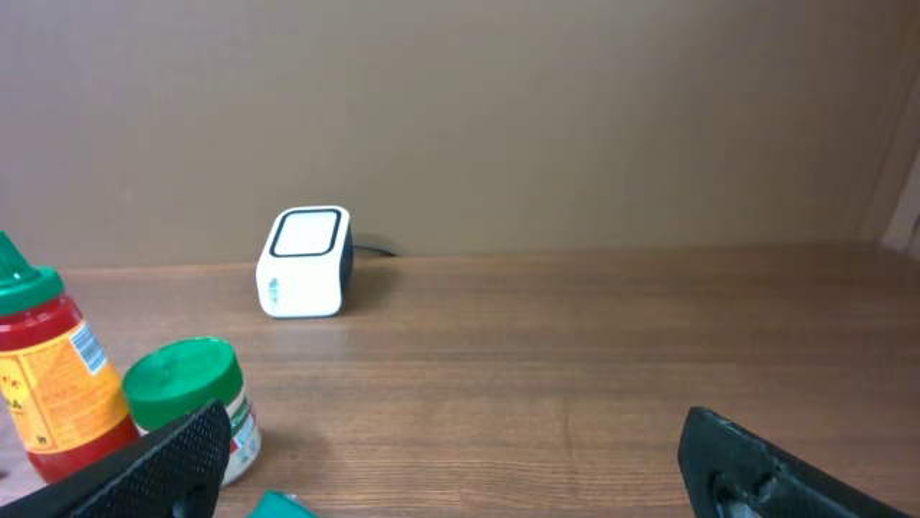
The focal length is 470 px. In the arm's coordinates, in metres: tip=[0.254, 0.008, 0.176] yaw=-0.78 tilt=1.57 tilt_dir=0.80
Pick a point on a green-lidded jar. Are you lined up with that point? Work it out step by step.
Green-lidded jar: pixel (187, 374)
Where the gripper would land, going straight down: below the picture
Error right in the picture ≈ -0.174 m
Error up in the picture ≈ 0.159 m
Picture right, in the arm's axes = (cos(yaw), sin(yaw)) = (cos(-0.78), sin(-0.78)) = (0.711, -0.703)
Picture up, in the arm's axes = (-sin(yaw), cos(yaw)) = (0.703, 0.711)
Move = error right × picture right + error up × picture up = -0.174 × (0.711, -0.703) + 0.159 × (0.703, 0.711) = (-0.012, 0.235) m
Goal = tip + move = (0.254, 0.008) + (-0.012, 0.235) = (0.242, 0.243) m
Distance to move = √((-0.012)² + 0.235²) = 0.235 m
Lined up (within 0.02 m)? 0.235 ≥ 0.02, so no
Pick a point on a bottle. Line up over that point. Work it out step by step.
Bottle: pixel (59, 374)
Where the gripper would land, going straight down: below the picture
Error right in the picture ≈ -0.239 m
Error up in the picture ≈ 0.143 m
Picture right, in the arm's axes = (cos(yaw), sin(yaw)) = (cos(-0.78), sin(-0.78)) = (0.711, -0.703)
Picture up, in the arm's axes = (-sin(yaw), cos(yaw)) = (0.703, 0.711)
Move = error right × picture right + error up × picture up = -0.239 × (0.711, -0.703) + 0.143 × (0.703, 0.711) = (-0.069, 0.270) m
Goal = tip + move = (0.254, 0.008) + (-0.069, 0.270) = (0.185, 0.278) m
Distance to move = √((-0.069)² + 0.270²) = 0.279 m
Lined up to begin with (within 0.02 m)? 0.279 ≥ 0.02, so no
